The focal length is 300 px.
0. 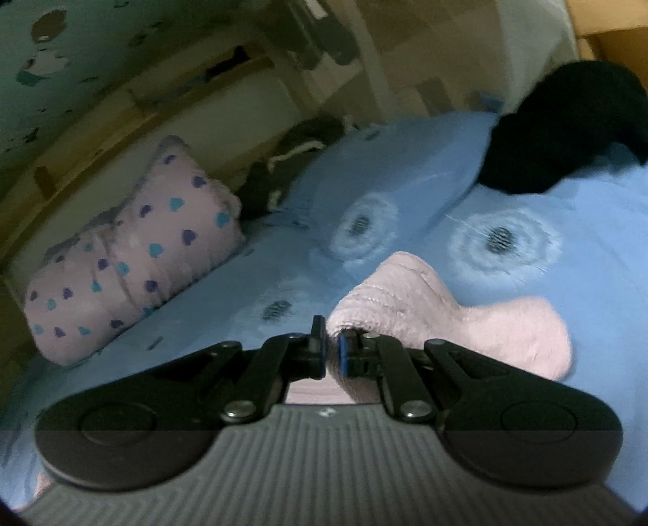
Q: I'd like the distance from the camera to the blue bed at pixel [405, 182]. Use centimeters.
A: 43.8 centimetres
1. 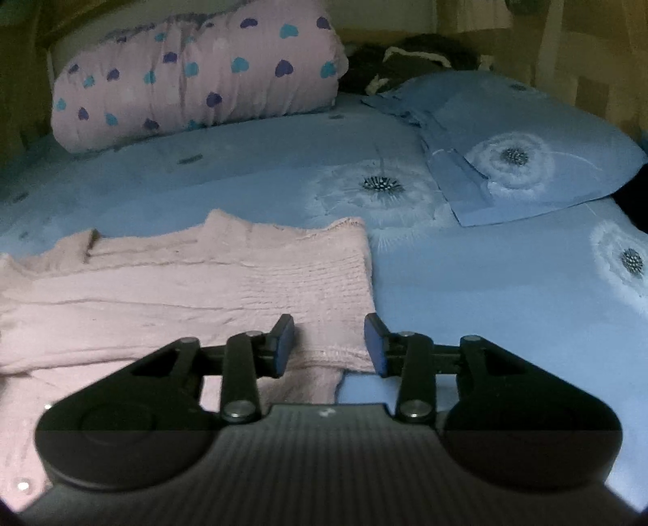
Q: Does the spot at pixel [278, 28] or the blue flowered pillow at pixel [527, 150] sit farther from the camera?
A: the spot at pixel [278, 28]
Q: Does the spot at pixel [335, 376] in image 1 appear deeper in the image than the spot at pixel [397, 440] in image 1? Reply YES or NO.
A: YES
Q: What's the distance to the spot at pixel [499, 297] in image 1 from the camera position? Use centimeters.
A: 19.7 centimetres
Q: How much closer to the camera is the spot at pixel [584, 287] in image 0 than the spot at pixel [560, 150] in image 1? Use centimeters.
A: 11.1 centimetres
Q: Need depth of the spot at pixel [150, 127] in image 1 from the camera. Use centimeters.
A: 64.5 centimetres
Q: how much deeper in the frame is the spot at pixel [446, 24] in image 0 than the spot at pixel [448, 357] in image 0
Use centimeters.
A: 35.6 centimetres
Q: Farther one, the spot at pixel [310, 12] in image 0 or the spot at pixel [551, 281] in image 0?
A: the spot at pixel [310, 12] in image 0
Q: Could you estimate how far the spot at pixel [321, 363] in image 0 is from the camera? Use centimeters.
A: 9.4 centimetres
